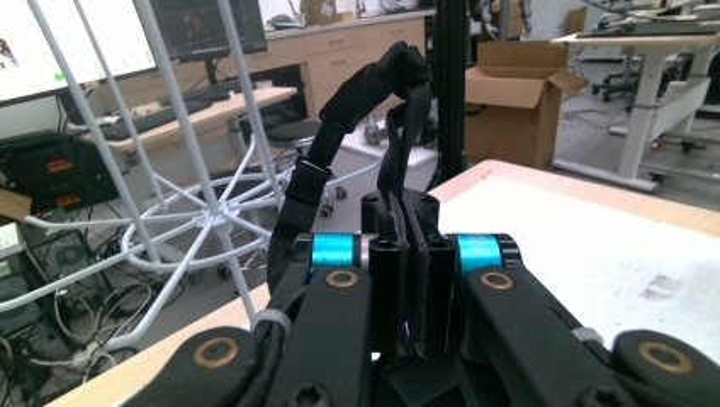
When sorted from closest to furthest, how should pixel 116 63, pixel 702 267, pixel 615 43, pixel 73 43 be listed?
1. pixel 702 267
2. pixel 73 43
3. pixel 116 63
4. pixel 615 43

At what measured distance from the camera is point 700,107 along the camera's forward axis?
2333 millimetres

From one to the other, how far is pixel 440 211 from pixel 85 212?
236.1cm

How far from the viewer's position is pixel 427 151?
2432 millimetres

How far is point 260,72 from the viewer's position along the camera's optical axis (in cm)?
247.0

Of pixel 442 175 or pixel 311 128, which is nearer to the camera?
pixel 442 175

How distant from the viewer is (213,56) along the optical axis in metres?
1.665

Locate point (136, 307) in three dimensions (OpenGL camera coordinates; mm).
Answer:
(-839, -391, -1374)

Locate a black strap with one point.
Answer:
(362,92)

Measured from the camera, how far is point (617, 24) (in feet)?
6.200

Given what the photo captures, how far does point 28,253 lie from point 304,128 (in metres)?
1.151

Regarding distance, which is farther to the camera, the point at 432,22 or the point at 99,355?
the point at 432,22

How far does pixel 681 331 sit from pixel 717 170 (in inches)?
81.63

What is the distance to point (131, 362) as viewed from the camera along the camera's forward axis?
0.402 metres

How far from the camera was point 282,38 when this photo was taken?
2497mm

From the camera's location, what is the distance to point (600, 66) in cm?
405.3

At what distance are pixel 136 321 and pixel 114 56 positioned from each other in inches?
38.73

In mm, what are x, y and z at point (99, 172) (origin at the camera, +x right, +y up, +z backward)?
(-1598, 194, -2240)
